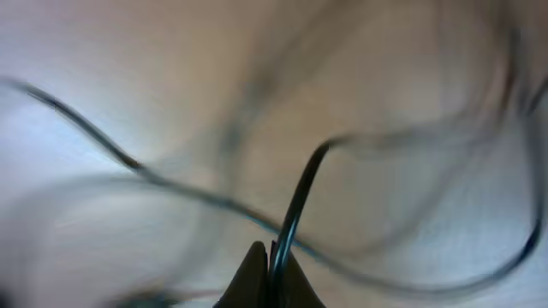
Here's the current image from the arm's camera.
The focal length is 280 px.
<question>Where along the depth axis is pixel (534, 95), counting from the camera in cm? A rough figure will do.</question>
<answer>17 centimetres</answer>
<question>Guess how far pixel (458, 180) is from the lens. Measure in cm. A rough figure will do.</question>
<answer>17 centimetres</answer>
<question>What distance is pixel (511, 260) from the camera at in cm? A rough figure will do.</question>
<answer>18 centimetres</answer>
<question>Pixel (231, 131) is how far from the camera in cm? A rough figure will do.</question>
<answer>17 centimetres</answer>
